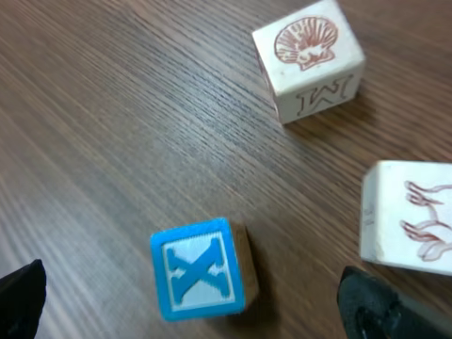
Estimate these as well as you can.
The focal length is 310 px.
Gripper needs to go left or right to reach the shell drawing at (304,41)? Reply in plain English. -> Relative to my fingers, the shell drawing at (304,41) is on my right.
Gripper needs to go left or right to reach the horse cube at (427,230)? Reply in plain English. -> Relative to my fingers, the horse cube at (427,230) is on my right.
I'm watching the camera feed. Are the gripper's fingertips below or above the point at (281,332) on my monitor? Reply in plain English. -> In the photo, the gripper's fingertips are above the point at (281,332).
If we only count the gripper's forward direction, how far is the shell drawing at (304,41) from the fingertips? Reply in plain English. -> The forward distance from the fingertips along the approach axis to the shell drawing at (304,41) is 4.3 centimetres.
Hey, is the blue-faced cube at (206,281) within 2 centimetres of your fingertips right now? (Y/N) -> Y
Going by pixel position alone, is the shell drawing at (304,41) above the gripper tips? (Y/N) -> Y.
